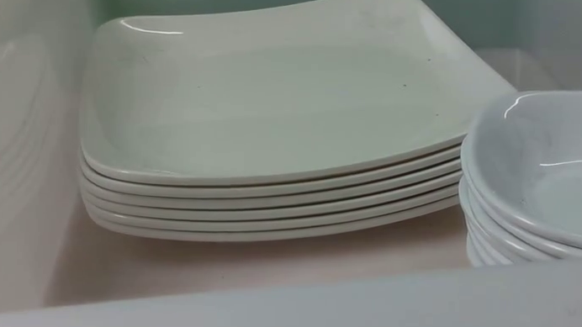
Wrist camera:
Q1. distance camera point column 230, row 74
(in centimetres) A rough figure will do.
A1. 52 centimetres

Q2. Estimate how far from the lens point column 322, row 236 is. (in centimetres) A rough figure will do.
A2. 41 centimetres

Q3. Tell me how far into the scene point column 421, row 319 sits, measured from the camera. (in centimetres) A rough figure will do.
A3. 13 centimetres

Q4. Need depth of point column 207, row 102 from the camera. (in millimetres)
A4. 494 millimetres

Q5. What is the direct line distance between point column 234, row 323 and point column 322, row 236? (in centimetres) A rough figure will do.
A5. 27 centimetres

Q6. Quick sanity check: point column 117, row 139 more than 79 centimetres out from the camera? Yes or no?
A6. no

